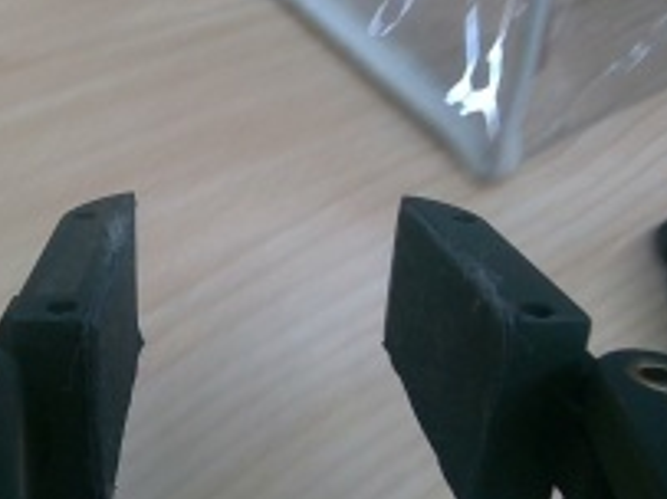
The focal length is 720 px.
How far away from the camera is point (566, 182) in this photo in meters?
0.215

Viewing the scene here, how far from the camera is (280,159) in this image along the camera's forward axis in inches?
8.08

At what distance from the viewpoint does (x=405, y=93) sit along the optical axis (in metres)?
0.228

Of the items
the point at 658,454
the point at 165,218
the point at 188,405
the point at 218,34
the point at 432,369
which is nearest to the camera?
the point at 658,454

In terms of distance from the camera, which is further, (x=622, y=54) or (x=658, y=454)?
(x=622, y=54)

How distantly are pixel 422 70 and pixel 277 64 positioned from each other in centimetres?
4.6

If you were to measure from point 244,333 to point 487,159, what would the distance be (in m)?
0.091

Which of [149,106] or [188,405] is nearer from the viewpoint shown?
[188,405]

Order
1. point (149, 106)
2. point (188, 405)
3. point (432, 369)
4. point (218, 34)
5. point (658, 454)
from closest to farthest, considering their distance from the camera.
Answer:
point (658, 454)
point (432, 369)
point (188, 405)
point (149, 106)
point (218, 34)

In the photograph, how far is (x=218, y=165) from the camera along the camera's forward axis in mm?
201

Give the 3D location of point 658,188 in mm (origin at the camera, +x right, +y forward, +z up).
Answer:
(89, 219, 17)

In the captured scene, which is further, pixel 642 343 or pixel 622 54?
pixel 622 54

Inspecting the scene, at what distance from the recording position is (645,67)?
0.818 feet

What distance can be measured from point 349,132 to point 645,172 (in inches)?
3.31

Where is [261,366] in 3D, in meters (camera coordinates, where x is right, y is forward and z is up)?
(-0.018, 0.169, -0.028)

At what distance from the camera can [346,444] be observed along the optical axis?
162 millimetres

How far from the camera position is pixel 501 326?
79 mm

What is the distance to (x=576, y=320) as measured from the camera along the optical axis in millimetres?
79

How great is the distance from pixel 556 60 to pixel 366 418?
142mm

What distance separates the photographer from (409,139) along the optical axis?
0.710 ft

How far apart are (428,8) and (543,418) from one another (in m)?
0.200

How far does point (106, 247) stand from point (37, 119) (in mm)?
133

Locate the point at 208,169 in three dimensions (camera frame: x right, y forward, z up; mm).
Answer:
(-36, 200, 23)
